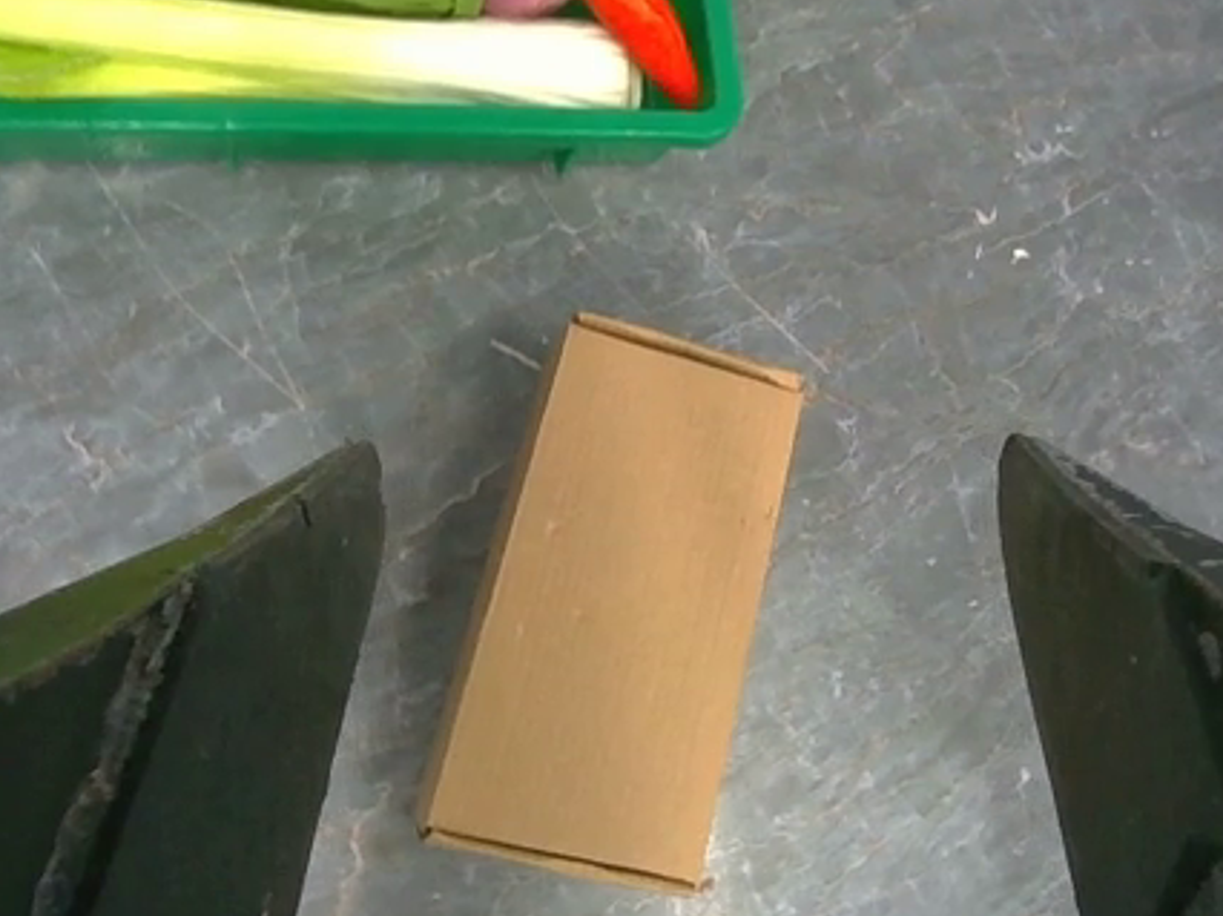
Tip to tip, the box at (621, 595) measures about 7 inches.
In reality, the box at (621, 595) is 4 inches wide.
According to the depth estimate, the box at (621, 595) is 15 inches from the camera.
